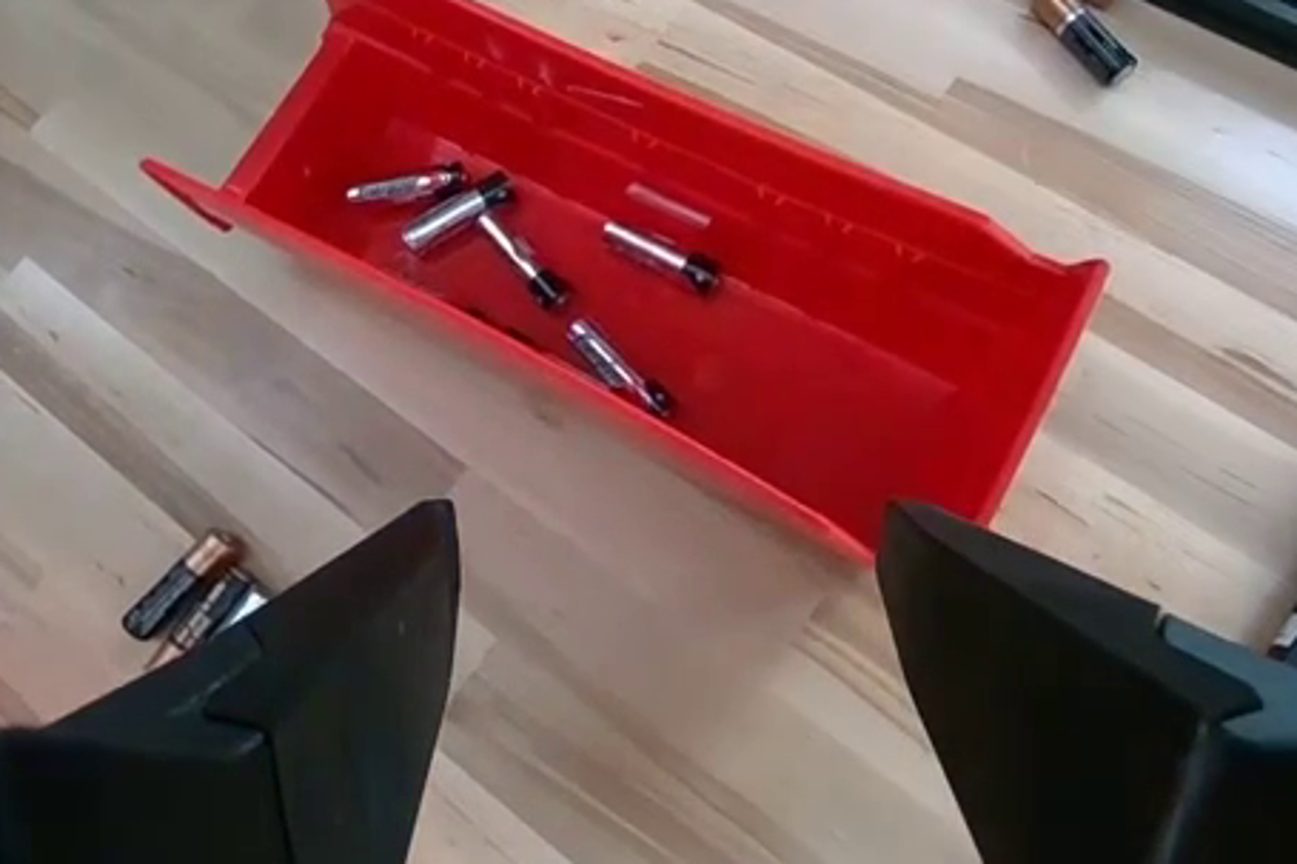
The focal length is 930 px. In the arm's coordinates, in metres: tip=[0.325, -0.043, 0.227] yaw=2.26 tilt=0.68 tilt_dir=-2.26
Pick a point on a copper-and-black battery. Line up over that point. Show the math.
Copper-and-black battery: at (1087, 38)
Spot straight below the gripper: (728, 623)
Offset right in the picture ≈ 0.152 m
Offset up in the picture ≈ 0.225 m
Picture right, in the arm's axes = (cos(yaw), sin(yaw)) = (cos(2.26), sin(2.26)) = (-0.636, 0.772)
Picture up, in the arm's axes = (-sin(yaw), cos(yaw)) = (-0.772, -0.636)
Move = offset right × picture right + offset up × picture up = 0.152 × (-0.636, 0.772) + 0.225 × (-0.772, -0.636) = (-0.270, -0.026) m
Target = tip + move = (0.325, -0.043) + (-0.270, -0.026) = (0.055, -0.069) m
Distance to move = √((-0.270)² + (-0.026)²) = 0.271 m
Lined up before moving (within 0.02 m)? 0.271 ≥ 0.02, so no
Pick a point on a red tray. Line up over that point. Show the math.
Red tray: at (859, 369)
Spot straight below the gripper: (728, 623)
Offset right in the picture ≈ 0.053 m
Offset up in the picture ≈ 0.092 m
Picture right, in the arm's axes = (cos(yaw), sin(yaw)) = (cos(2.26), sin(2.26)) = (-0.636, 0.772)
Picture up, in the arm's axes = (-sin(yaw), cos(yaw)) = (-0.772, -0.636)
Move = offset right × picture right + offset up × picture up = 0.053 × (-0.636, 0.772) + 0.092 × (-0.772, -0.636) = (-0.105, -0.018) m
Target = tip + move = (0.325, -0.043) + (-0.105, -0.018) = (0.220, -0.061) m
Distance to move = √((-0.105)² + (-0.018)²) = 0.107 m
Lined up before moving (within 0.02 m)? 0.107 ≥ 0.02, so no
